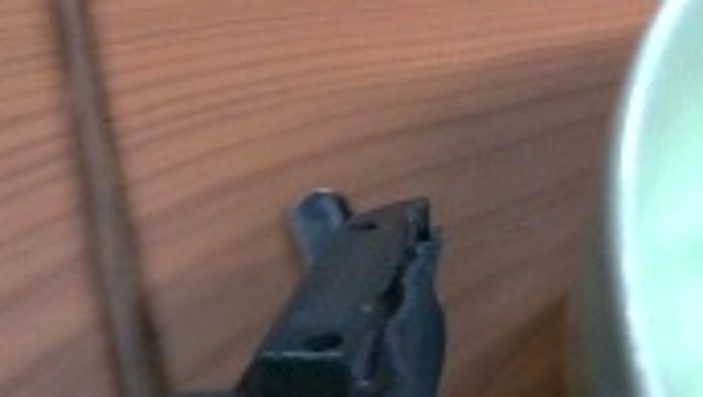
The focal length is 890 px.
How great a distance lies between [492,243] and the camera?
0.467 ft

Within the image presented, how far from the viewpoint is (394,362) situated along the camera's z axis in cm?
8.2

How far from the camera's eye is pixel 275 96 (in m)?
0.150

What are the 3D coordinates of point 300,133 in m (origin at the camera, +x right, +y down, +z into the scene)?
(-0.007, -0.010, 0.148)

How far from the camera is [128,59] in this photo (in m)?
0.150

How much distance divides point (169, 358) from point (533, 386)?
0.053 m

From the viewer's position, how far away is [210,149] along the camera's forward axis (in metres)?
0.145

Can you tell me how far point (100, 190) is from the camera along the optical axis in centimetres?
13.8

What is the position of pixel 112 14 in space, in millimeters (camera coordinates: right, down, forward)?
(-37, -29, 153)

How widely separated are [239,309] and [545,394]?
47 mm

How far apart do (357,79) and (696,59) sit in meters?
0.073

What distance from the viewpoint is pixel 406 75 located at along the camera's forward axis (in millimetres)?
155

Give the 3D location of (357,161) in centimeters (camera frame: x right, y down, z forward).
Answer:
(0.2, -0.6, 14.6)

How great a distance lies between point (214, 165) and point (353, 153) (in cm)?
2.1

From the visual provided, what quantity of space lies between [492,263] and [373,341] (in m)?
0.065

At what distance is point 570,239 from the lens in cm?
14.4

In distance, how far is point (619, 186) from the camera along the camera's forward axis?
0.221 feet

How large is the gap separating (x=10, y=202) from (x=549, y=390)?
8.3cm
